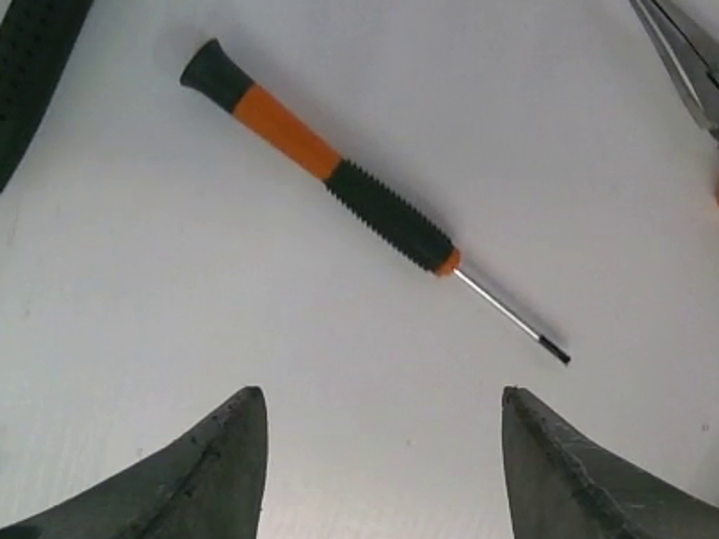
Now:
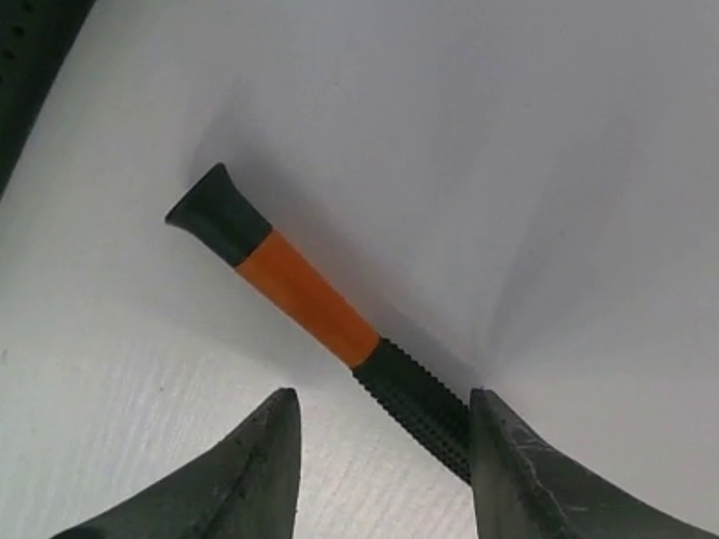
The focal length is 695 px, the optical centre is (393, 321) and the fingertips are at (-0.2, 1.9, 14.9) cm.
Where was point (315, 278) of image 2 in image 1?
[289, 114]
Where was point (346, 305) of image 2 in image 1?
[313, 134]
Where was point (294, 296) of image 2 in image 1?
[274, 130]
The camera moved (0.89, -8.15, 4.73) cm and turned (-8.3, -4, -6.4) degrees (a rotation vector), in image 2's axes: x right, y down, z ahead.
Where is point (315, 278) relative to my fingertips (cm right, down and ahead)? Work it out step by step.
In image 1: (289, 114)
Lens distortion: small
Corrected for the turn = (289, 114) rotated by (8.3, 4, 6.4) degrees = (364, -8)
Disparity in y = -8 - 278 = -286 px
Pixels from centre = -8 - 321 = -329 px
Depth = (focal length · move down - pixels from centre · move ahead) / disparity = (695 · (-8.15) - (-329) · 4.73) / (-286) = (-5664.25 - (-1556.17)) / (-286) = -4108.08 / (-286) = 14.4 cm
Right of the camera = (x - centre x) · depth / focal length = (315 - 393) · 14.4 / 695 = -1.6 cm
Down from the camera = (y - centre y) · depth / focal length = (278 - 321) · 14.4 / 695 = -0.9 cm
Offset = (right, down, depth) - fingertips = (-1.6, -0.9, 14.4) - (-0.2, 1.9, 14.9) = (-1.4, -2.8, -0.5) cm
If I closed now, would that point be between the fingertips? no
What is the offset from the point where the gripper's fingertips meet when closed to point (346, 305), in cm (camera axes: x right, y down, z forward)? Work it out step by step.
In image 1: (313, 134)
Lens distortion: small
Corrected for the turn = (313, 134) rotated by (8.3, 4, 6.4) degrees = (387, 17)
Disparity in y = 17 - 305 = -288 px
Pixels from centre = 17 - 321 = -304 px
Depth = (focal length · move down - pixels from centre · move ahead) / disparity = (695 · (-8.15) - (-304) · 4.73) / (-288) = (-5664.25 - (-1437.92)) / (-288) = -4226.33 / (-288) = 14.7 cm
Right of the camera = (x - centre x) · depth / focal length = (346 - 393) · 14.7 / 695 = -1.0 cm
Down from the camera = (y - centre y) · depth / focal length = (305 - 321) · 14.7 / 695 = -0.3 cm
Offset = (right, down, depth) - fingertips = (-1.0, -0.3, 14.7) - (-0.2, 1.9, 14.9) = (-0.8, -2.2, -0.2) cm
If I closed now, would that point be between the fingertips? no
